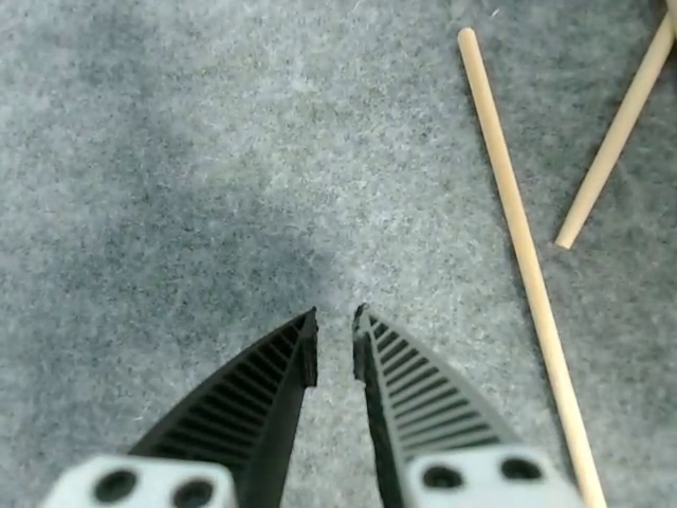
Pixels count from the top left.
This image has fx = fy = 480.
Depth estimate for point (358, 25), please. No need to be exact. Close to 16 centimeters.
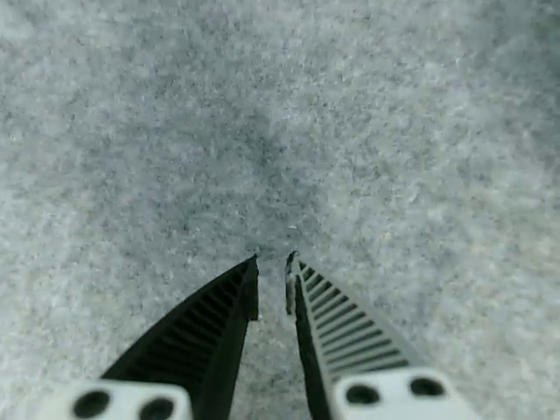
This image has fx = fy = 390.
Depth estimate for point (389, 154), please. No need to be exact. Close to 13 centimeters.
